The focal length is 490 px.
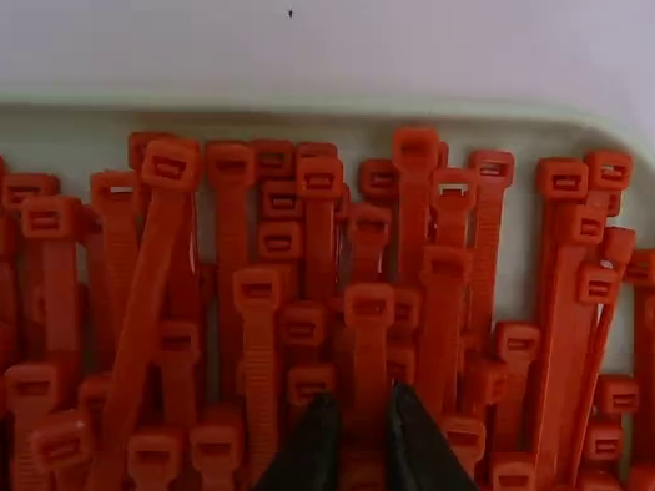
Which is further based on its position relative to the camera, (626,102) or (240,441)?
(626,102)

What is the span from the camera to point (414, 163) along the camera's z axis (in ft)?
0.33

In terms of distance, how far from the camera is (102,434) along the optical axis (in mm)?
94

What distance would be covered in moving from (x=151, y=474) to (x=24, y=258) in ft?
0.16

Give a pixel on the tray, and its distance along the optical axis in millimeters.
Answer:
[326,120], 103 millimeters

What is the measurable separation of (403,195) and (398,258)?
0.044 feet

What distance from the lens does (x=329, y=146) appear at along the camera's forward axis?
0.10 m

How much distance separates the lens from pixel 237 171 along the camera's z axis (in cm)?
10.0

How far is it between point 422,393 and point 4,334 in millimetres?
82

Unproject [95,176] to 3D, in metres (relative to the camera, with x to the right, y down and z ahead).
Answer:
(-0.044, -0.013, 0.095)

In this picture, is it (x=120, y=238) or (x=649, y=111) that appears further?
(x=649, y=111)

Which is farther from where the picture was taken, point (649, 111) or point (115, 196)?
point (649, 111)

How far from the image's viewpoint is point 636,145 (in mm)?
106

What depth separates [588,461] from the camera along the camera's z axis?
110 mm

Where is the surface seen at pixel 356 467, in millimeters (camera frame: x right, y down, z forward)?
(5, 41, 90)

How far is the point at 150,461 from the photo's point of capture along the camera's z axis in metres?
0.10

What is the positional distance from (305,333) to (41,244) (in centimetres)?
5.5

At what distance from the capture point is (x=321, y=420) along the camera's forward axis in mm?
78
